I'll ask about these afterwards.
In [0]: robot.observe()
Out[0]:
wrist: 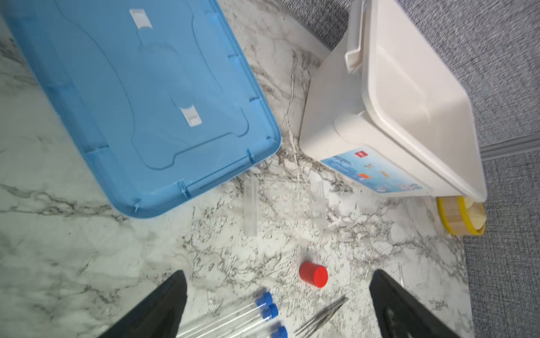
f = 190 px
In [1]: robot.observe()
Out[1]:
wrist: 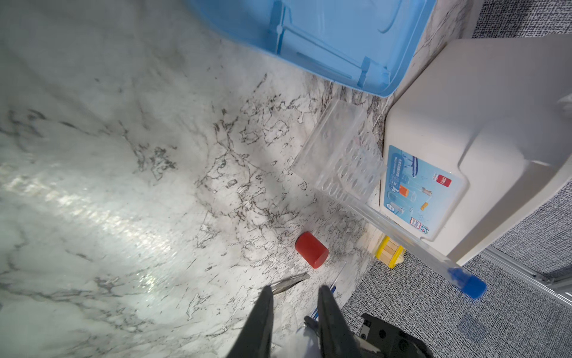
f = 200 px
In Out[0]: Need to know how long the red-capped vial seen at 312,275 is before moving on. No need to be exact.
5 cm
